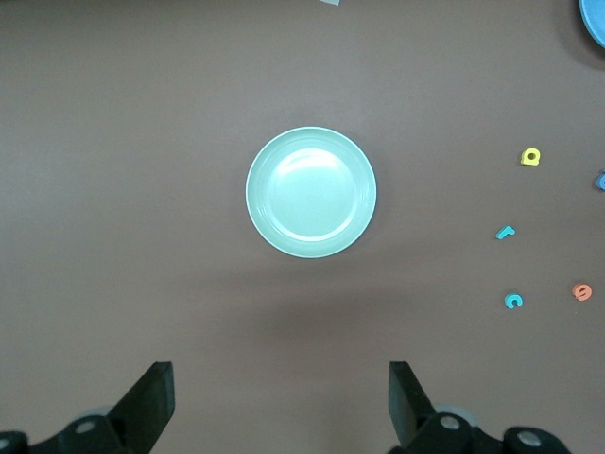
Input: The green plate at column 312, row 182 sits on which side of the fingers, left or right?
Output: right
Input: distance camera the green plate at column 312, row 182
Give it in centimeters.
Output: 56.7
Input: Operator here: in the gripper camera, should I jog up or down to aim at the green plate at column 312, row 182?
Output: up
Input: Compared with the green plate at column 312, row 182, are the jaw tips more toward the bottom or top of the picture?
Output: bottom
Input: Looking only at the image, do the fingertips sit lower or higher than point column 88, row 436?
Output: higher
